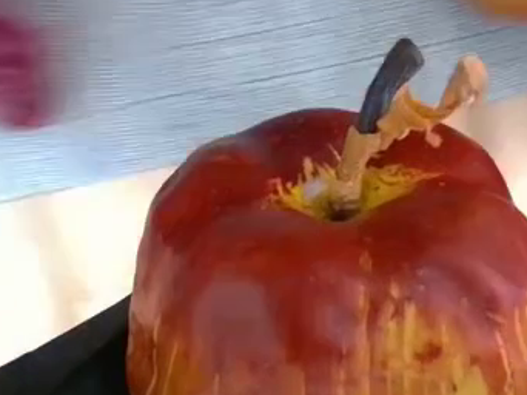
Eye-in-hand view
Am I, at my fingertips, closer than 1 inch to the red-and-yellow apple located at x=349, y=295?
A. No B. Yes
A. No
